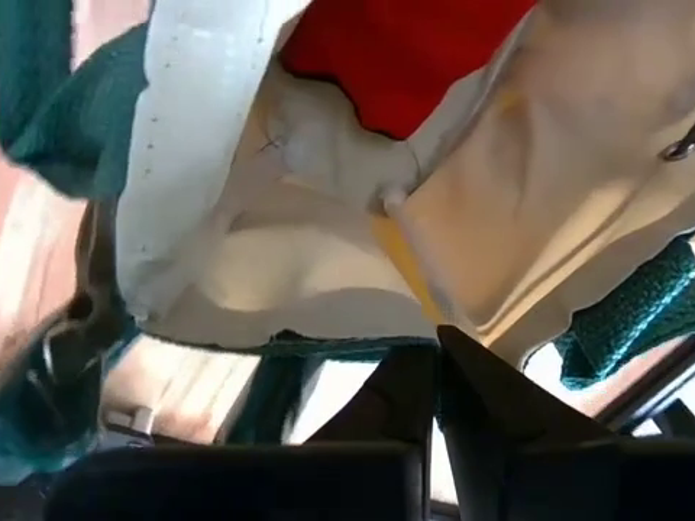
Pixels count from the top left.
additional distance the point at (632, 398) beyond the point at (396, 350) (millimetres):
259
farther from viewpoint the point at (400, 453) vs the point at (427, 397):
point at (427, 397)
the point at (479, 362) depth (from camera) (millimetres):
81
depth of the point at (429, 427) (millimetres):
63
